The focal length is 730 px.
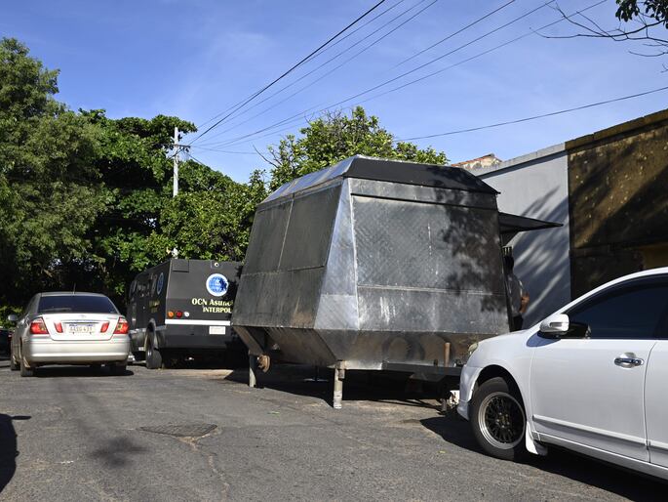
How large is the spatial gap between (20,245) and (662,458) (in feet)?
68.0

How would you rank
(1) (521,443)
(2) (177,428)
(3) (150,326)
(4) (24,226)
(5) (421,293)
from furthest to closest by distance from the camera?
(4) (24,226) > (3) (150,326) > (5) (421,293) > (2) (177,428) > (1) (521,443)

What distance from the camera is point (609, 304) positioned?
5.58 meters

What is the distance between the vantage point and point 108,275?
105ft

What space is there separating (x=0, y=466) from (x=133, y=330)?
15.1 m

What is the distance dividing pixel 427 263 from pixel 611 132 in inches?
171

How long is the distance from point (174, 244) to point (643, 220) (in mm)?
13937

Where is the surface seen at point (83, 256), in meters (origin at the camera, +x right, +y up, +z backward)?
(-10.09, -0.22, -29.18)

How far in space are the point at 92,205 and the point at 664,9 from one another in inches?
827

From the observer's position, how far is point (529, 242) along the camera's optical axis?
1354cm

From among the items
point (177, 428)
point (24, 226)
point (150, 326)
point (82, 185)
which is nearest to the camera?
point (177, 428)

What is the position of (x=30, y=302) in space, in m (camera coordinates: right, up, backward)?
(-5.92, -1.00, -14.14)

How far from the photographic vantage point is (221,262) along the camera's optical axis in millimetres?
17025

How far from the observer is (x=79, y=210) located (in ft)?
80.4

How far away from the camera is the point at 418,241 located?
9573 millimetres

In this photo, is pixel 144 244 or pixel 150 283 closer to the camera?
pixel 150 283

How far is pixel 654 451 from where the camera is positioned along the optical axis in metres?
4.77

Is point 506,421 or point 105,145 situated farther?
point 105,145

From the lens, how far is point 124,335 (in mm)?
13287

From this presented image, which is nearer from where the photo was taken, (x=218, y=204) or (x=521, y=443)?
(x=521, y=443)

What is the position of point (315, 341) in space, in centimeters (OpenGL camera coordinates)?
(-24, -114, -922)

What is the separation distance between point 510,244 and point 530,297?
117 cm

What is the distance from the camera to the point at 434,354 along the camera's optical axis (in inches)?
369
